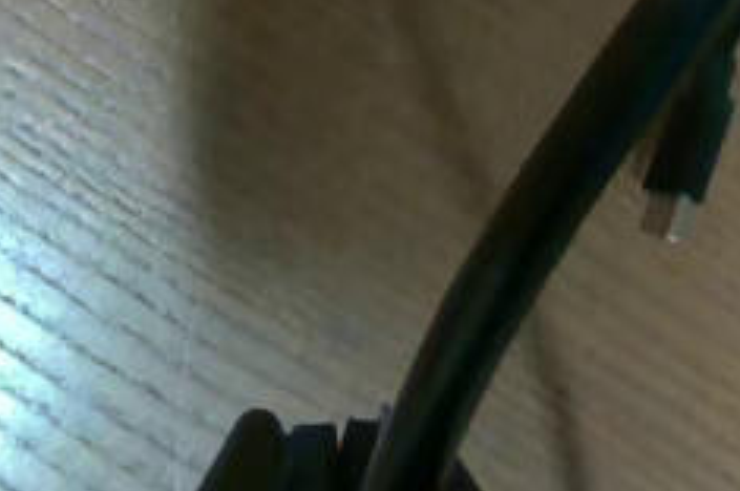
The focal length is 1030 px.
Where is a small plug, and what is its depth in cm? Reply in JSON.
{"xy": [700, 114], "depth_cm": 17.5}
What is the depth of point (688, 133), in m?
0.175
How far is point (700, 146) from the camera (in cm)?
17.5
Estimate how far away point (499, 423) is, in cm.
17.8
